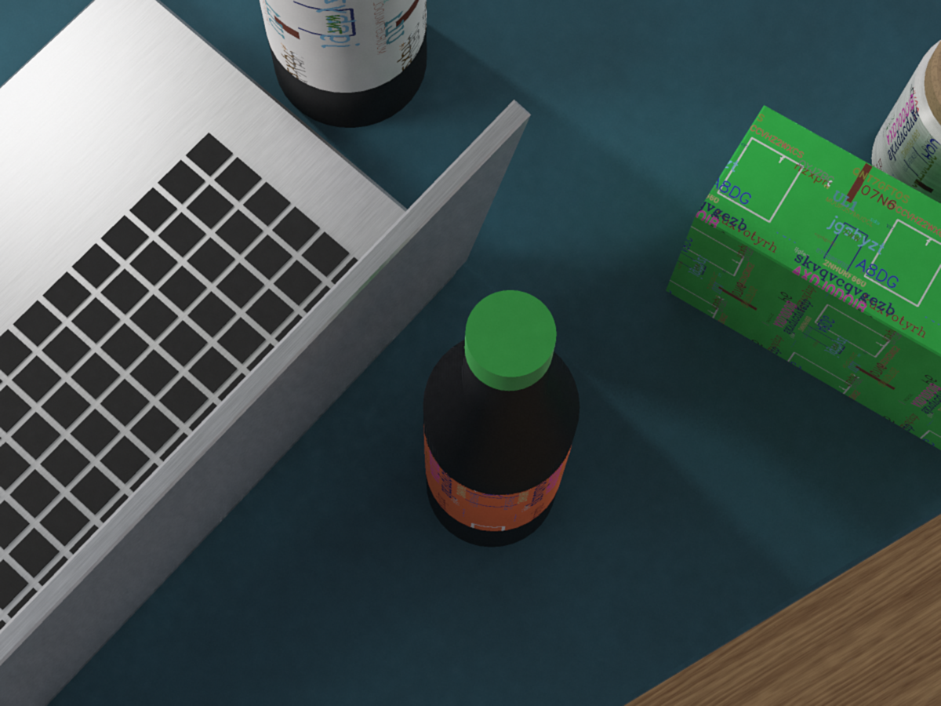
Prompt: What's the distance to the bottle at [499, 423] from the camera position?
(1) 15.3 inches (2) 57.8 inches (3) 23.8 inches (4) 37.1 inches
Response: 3

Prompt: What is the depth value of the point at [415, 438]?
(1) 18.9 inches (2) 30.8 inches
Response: 2

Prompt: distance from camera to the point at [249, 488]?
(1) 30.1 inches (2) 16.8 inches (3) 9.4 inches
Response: 1

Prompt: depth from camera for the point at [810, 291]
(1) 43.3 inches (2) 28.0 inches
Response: 2

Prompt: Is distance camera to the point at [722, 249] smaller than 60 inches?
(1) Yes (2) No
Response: 1

